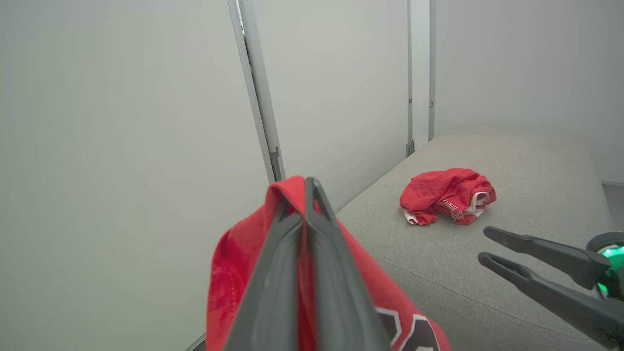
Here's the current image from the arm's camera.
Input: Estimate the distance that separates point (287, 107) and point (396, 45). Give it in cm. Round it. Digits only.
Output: 79
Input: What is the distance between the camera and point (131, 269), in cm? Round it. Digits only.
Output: 52
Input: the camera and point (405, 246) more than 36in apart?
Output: Nope.
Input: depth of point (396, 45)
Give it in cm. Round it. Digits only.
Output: 120
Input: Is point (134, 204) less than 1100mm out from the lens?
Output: Yep.
